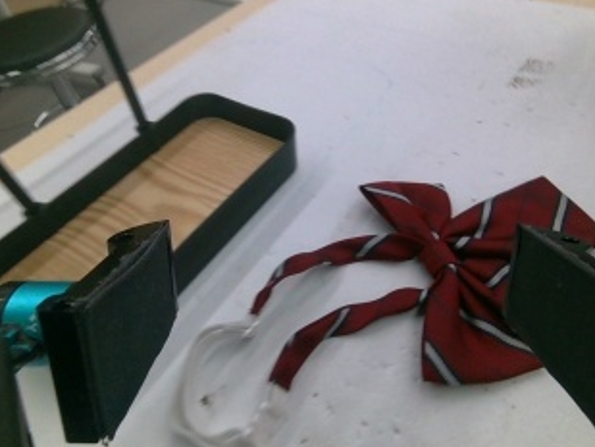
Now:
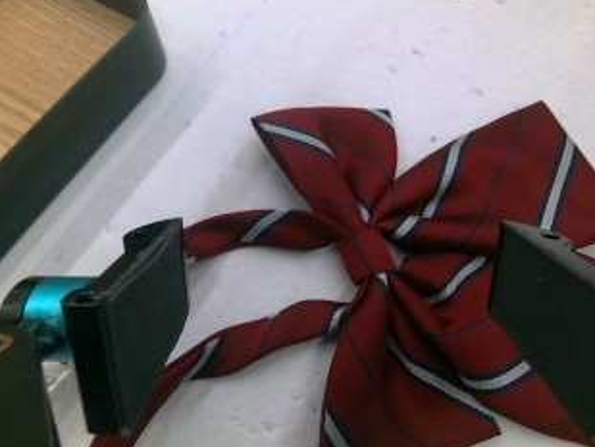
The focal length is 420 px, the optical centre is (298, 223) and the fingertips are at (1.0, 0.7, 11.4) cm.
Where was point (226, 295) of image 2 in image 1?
[348, 288]
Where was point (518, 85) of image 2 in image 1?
[525, 169]
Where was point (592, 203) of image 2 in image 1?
[583, 227]
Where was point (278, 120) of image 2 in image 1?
[376, 186]
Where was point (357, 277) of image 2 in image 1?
[435, 270]
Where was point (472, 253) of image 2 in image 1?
[508, 258]
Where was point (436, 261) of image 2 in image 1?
[485, 262]
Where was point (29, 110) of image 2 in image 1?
[221, 188]
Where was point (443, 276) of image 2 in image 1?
[491, 270]
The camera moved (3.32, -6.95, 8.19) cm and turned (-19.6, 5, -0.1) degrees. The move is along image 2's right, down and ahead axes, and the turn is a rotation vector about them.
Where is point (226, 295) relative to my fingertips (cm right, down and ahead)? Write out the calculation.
In image 1: (348, 288)
Lens distortion: small
Corrected for the turn = (348, 288) rotated by (19.6, -5, 0.1) degrees = (311, 143)
Disparity in y = 143 - 295 = -152 px
Pixels from centre = 143 - 223 = -80 px
Depth = (focal length * move down - pixels from centre * move ahead) / disparity = (420 * (-6.95) - (-80) * 8.19) / (-152) = (-2919 - (-655.2)) / (-152) = -2263.8 / (-152) = 14.9 cm
Right of the camera = (x - centre x) * depth / focal length = (226 - 298) * 14.9 / 420 = -2.6 cm
Down from the camera = (y - centre y) * depth / focal length = (295 - 223) * 14.9 / 420 = 2.6 cm
From the fingertips = (right, down, depth) - fingertips = (-2.6, 2.6, 14.9) - (1.0, 0.7, 11.4) = (-3.6, 1.9, 3.5) cm
Would the fingertips close on that exact spot? no
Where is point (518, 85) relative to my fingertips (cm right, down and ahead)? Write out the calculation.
In image 1: (525, 169)
Lens distortion: small
Corrected for the turn = (525, 169) rotated by (19.6, -5, 0.1) degrees = (501, 16)
Disparity in y = 16 - 85 = -69 px
Pixels from centre = 16 - 223 = -207 px
Depth = (focal length * move down - pixels from centre * move ahead) / disparity = (420 * (-6.95) - (-207) * 8.19) / (-69) = (-2919 - (-1695.33)) / (-69) = -1223.67 / (-69) = 17.7 cm
Right of the camera: about 9.4 cm
Down from the camera: about -5.9 cm
From the fingertips = (right, down, depth) - fingertips = (9.4, -5.9, 17.7) - (1.0, 0.7, 11.4) = (8.4, -6.6, 6.3) cm
Would the fingertips close on that exact spot? no
